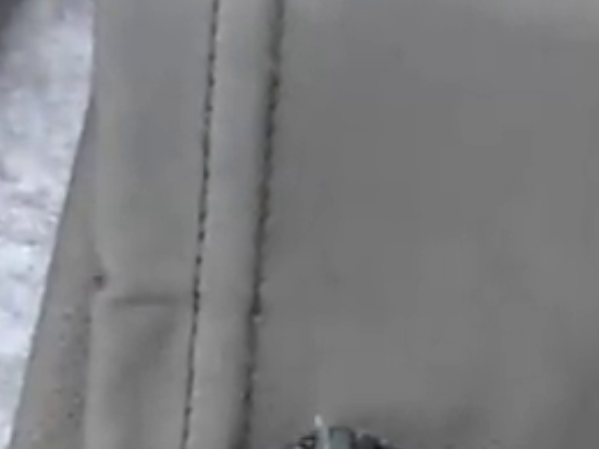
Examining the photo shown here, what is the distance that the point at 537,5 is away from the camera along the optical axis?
0.401ft

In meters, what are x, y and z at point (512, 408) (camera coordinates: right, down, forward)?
(0.025, 0.022, 0.122)

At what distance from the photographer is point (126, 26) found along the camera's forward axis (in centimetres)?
12.7

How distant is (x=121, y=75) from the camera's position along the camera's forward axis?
0.13 metres

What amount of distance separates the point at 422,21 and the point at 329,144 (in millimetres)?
18

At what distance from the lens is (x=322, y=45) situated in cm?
12.5

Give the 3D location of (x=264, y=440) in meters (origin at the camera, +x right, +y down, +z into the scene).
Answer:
(-0.004, 0.026, 0.125)

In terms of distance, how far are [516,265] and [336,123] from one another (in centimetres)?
2.7

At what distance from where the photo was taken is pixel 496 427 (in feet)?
0.40

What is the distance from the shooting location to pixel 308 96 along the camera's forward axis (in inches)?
4.91

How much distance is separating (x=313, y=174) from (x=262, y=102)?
0.033 ft

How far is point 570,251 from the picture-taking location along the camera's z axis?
4.81 inches

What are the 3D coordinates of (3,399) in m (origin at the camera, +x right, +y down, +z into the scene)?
(-0.036, 0.022, 0.133)

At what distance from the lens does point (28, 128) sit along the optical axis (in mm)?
132

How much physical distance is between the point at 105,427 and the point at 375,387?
32 mm

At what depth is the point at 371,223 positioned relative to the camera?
0.12 metres
